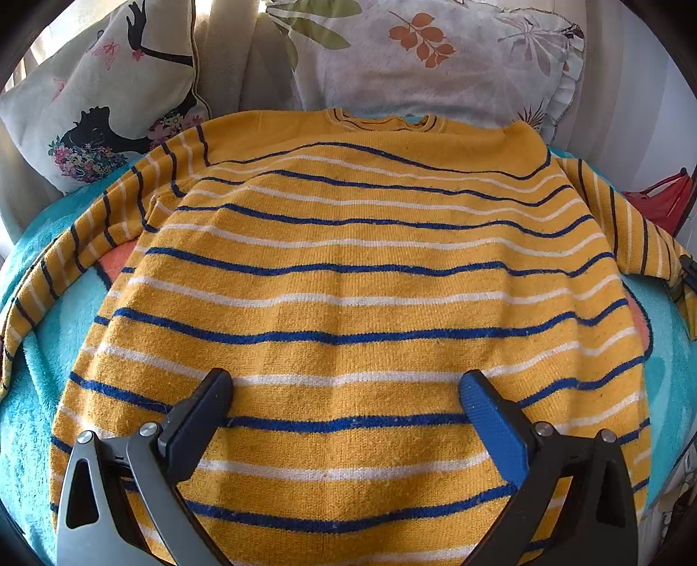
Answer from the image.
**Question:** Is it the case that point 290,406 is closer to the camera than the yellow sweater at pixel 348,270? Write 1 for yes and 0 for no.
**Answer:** 1

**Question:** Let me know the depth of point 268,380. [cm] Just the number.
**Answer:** 10.5

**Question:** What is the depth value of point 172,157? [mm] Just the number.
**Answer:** 207

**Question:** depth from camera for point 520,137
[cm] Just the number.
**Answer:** 23.9

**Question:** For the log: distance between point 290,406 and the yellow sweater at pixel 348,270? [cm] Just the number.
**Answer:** 7.6

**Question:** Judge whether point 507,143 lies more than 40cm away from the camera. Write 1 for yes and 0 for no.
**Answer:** 0

